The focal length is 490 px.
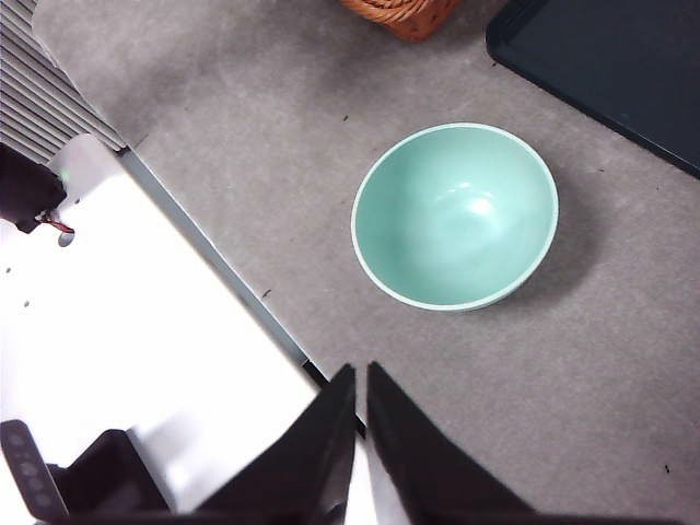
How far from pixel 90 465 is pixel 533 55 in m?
0.442

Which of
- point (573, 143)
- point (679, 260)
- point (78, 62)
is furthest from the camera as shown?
point (78, 62)

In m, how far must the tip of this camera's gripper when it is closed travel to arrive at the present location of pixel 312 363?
0.230

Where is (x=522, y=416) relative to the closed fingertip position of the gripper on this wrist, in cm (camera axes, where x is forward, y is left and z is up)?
(16.7, -9.5, -6.1)

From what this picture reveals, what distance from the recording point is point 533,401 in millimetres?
291

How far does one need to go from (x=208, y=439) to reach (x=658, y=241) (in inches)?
12.72

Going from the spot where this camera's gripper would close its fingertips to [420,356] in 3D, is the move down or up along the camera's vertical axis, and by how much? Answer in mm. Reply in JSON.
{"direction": "down", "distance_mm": 32}

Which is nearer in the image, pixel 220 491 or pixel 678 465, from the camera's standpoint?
pixel 220 491

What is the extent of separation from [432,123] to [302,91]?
4.97 inches

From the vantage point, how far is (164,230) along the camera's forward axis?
1.419 ft

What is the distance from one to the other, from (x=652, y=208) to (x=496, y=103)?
5.16 inches

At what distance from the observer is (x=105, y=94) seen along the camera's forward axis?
520 mm

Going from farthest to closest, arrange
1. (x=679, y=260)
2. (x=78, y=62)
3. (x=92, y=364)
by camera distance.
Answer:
(x=78, y=62) > (x=92, y=364) > (x=679, y=260)

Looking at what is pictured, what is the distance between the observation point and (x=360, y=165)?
388mm

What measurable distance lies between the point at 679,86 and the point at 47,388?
52.6 cm

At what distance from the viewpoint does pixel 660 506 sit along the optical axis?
25.5 cm

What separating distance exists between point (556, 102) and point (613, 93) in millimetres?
36

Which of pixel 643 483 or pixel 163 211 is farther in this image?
pixel 163 211

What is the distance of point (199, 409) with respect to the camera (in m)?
0.361

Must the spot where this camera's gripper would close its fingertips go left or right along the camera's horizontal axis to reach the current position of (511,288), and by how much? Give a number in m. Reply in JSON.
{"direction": "right", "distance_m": 0.085}

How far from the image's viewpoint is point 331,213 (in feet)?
1.253

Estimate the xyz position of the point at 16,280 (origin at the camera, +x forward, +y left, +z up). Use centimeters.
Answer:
(46.9, 32.4, -1.8)

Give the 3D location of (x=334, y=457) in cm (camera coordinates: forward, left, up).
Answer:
(8.4, 0.4, -3.4)

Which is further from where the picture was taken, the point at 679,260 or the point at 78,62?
the point at 78,62

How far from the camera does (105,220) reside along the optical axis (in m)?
0.458

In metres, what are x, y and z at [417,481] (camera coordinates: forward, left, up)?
(0.072, -0.009, -0.032)

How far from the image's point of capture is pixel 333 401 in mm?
99
